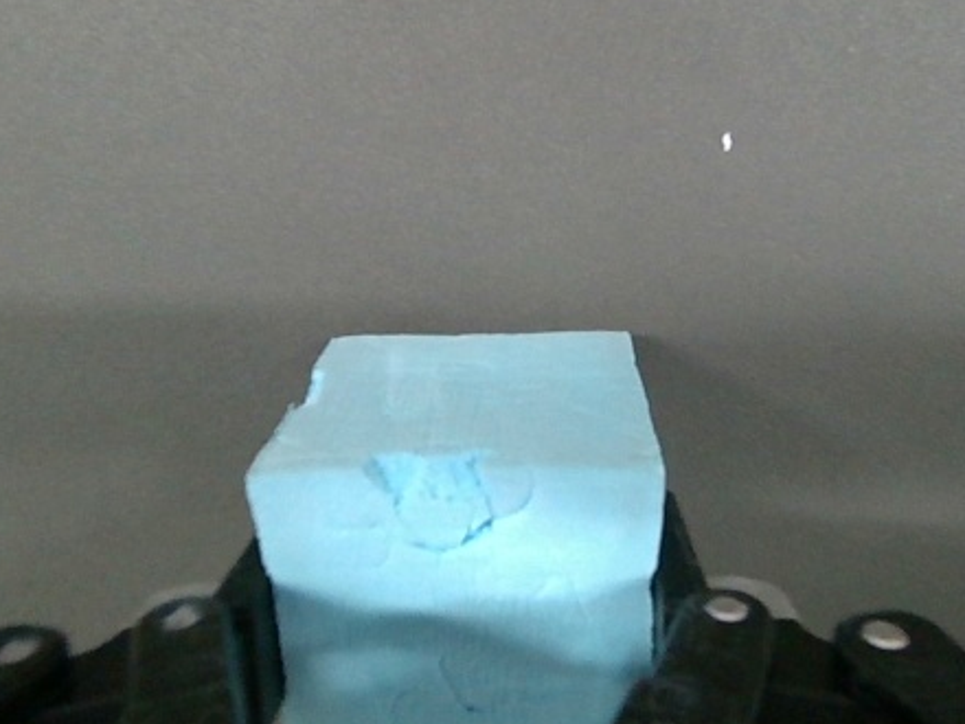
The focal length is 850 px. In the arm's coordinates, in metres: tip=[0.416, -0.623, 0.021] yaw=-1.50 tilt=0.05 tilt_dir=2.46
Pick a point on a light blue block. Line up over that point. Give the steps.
Light blue block: at (455, 501)
Spot straight below the gripper: (479, 570)
Error right in the picture: about 0.001 m
Error up in the picture: about 0.029 m
Picture right, in the arm's axes = (cos(yaw), sin(yaw)) = (cos(-1.50), sin(-1.50)) = (0.071, -0.997)
Picture up, in the arm's axes = (-sin(yaw), cos(yaw)) = (0.997, 0.071)
Move = error right * picture right + error up * picture up = 0.001 * (0.071, -0.997) + 0.029 * (0.997, 0.071) = (0.029, 0.001) m
Goal = tip + move = (0.416, -0.623) + (0.029, 0.001) = (0.445, -0.622) m
Length of the move = sqrt(0.029^2 + 0.001^2) = 0.029 m
Already lined up (within 0.02 m)? 0.029 >= 0.02, so no
